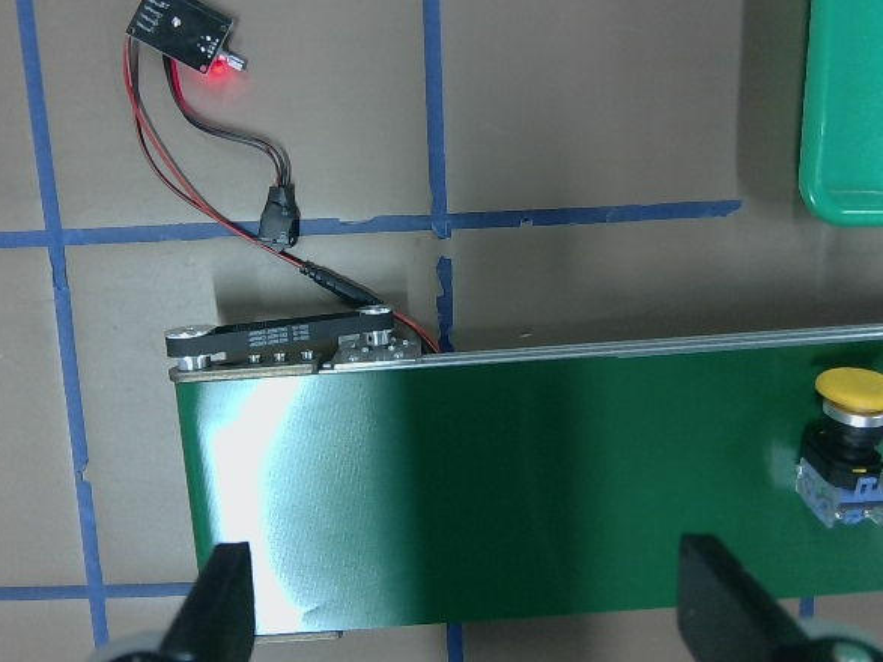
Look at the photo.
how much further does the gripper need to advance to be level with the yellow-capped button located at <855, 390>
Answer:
20.0 centimetres
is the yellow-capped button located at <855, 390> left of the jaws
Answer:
no
